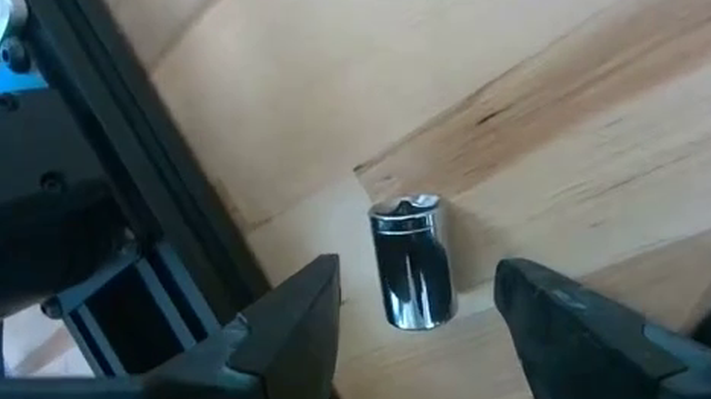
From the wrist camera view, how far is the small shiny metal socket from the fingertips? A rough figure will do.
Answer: 0.01 metres
